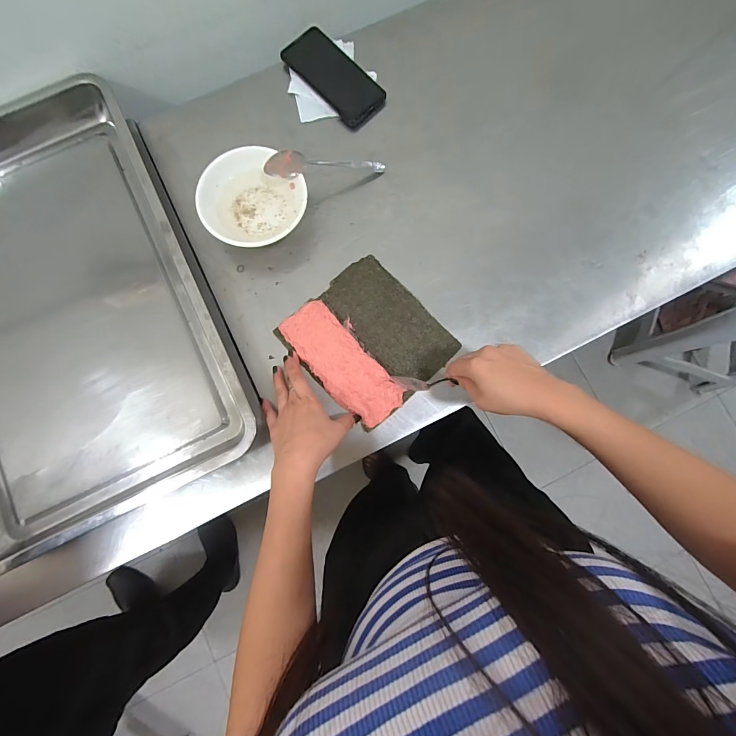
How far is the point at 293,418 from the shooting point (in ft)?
1.32

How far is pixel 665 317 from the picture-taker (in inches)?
53.70

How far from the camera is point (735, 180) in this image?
0.52 m

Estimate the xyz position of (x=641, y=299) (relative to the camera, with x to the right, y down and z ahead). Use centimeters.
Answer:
(39.0, -9.7, 49.6)

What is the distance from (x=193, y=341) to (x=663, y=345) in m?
1.41

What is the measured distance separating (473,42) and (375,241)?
0.36 m

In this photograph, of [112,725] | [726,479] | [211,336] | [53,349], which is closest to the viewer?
[726,479]

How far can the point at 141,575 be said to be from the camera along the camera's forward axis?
1225mm

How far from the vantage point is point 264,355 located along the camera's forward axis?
1.572ft

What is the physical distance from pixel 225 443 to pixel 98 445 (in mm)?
172

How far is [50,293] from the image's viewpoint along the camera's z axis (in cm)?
55.1

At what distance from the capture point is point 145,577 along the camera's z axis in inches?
48.88

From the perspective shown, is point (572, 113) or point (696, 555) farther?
point (572, 113)

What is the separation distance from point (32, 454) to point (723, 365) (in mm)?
1896

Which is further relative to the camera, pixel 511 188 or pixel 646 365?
pixel 646 365

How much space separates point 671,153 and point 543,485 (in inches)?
39.21

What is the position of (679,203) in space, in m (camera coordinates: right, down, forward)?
(0.465, -0.245, 0.520)

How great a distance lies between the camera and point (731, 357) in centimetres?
121.8

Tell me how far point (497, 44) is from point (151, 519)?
86.8 centimetres

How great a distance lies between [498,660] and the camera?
146 millimetres

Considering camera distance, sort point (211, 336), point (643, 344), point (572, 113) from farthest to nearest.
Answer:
point (643, 344), point (572, 113), point (211, 336)

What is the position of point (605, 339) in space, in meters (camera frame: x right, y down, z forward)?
(0.883, -0.104, 1.297)

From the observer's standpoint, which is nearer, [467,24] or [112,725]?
[467,24]
